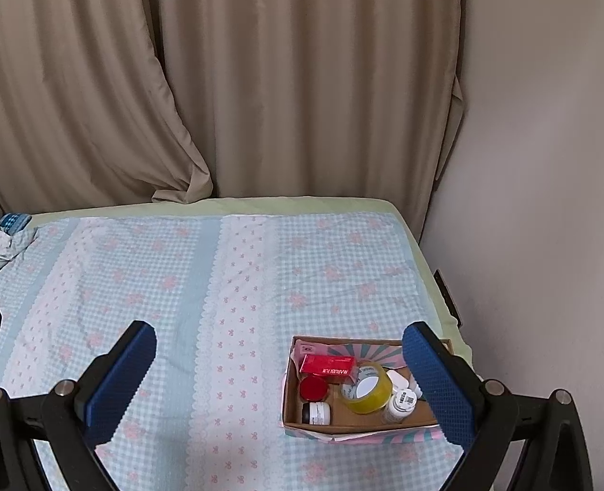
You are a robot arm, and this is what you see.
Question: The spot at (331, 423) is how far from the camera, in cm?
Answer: 46.2 cm

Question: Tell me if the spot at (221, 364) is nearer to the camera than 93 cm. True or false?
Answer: True

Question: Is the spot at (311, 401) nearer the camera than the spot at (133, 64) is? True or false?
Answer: True

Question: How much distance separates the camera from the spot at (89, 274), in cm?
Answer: 69.2 cm

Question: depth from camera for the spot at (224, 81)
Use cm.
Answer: 73.6 cm

